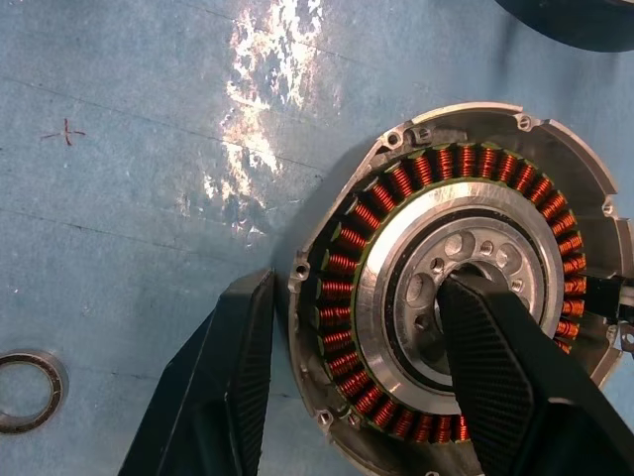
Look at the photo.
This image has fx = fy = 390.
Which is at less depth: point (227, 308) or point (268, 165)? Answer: point (227, 308)
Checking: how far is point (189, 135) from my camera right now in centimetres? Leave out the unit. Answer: 10.5
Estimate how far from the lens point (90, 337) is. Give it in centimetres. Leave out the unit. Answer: 10.0
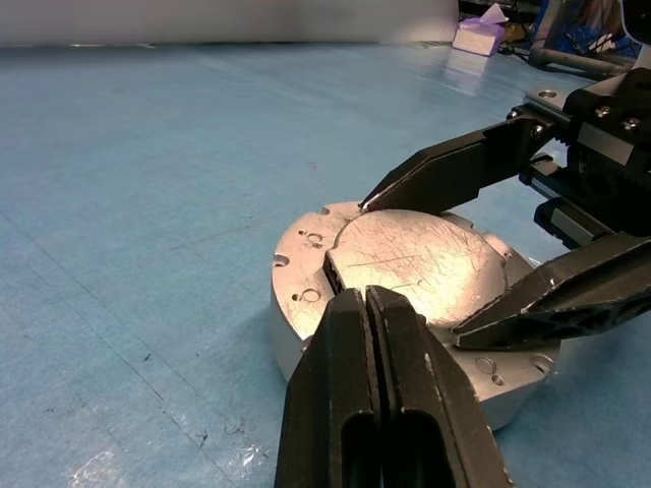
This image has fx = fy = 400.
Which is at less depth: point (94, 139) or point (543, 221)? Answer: point (543, 221)
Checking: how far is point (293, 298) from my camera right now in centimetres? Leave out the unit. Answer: 11.4
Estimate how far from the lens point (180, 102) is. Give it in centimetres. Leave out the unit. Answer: 35.3
